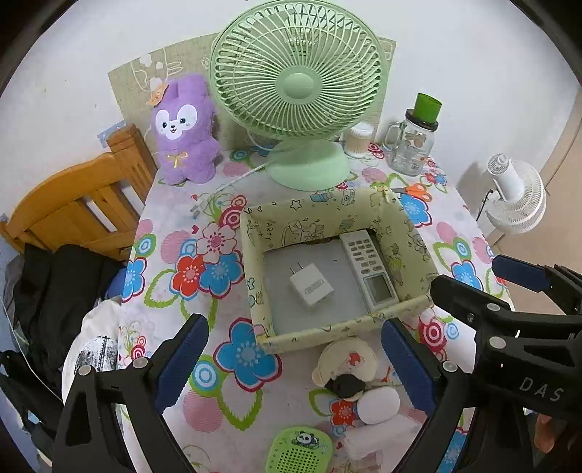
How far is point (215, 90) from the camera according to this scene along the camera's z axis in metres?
0.216

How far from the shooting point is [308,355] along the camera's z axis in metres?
0.256

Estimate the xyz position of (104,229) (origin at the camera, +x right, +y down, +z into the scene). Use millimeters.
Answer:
(-643, -86, 556)

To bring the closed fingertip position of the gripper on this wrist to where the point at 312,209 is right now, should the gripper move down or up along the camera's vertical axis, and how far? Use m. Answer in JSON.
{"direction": "up", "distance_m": 0.088}

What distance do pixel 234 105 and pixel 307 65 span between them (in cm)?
11.0

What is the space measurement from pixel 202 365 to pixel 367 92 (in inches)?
15.84

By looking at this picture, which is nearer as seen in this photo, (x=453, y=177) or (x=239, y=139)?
(x=239, y=139)

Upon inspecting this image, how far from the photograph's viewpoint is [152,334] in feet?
0.857

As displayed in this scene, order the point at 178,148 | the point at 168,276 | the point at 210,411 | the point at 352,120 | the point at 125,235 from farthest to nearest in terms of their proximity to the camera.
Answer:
the point at 125,235 → the point at 178,148 → the point at 168,276 → the point at 352,120 → the point at 210,411

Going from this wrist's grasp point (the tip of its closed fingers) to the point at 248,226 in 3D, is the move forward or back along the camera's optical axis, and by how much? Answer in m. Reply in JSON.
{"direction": "forward", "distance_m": 0.108}

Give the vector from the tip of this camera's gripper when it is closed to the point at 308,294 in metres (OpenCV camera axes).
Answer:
(0.019, 0.013, 0.131)

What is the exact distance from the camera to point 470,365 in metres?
0.229

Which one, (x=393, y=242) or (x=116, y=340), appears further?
(x=116, y=340)

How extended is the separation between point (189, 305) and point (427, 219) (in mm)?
434

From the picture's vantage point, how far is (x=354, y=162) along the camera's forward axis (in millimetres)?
446

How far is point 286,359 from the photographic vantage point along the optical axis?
0.834ft

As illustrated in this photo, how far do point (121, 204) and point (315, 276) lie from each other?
57.4cm

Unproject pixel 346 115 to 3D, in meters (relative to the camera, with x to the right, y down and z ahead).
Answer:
(0.068, -0.177, 0.239)

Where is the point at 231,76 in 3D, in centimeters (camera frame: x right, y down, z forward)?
(-7.1, -20.5, 19.0)

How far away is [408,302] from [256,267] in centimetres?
15.3

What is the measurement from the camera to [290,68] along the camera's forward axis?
17.5 cm

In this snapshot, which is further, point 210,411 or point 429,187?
point 429,187

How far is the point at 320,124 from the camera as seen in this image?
0.822ft

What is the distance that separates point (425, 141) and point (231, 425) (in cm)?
56.9

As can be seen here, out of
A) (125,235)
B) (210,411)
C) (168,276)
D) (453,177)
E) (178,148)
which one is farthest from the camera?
(453,177)

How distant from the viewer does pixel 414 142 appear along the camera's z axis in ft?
1.177

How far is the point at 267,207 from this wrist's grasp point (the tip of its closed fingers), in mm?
152
